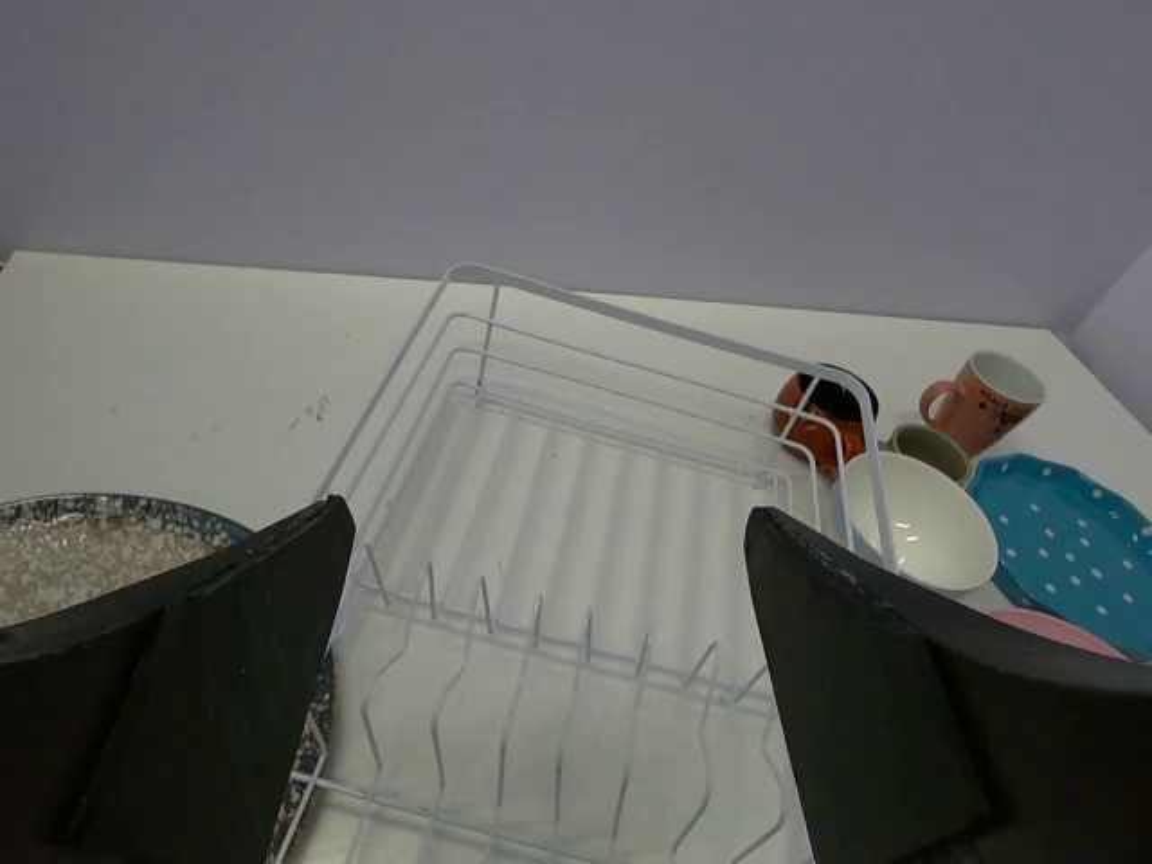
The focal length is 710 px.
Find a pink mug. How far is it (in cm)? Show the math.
Pixel: (990, 396)
Edges: (960, 373), (1007, 432)
Apparent span = √((1007 − 960)² + (432 − 373)²) = 75 px
Physical span ≈ 6.5 cm
Depth = focal length × physical span ÷ apparent span = 710 × 6.5 ÷ 75 = 61.5 cm
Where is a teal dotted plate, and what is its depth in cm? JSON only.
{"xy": [1073, 540], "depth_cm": 59.3}
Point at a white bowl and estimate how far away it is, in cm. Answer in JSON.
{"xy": [942, 535], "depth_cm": 52.3}
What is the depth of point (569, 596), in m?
0.46
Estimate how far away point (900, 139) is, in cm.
63.4
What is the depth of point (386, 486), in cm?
48.8
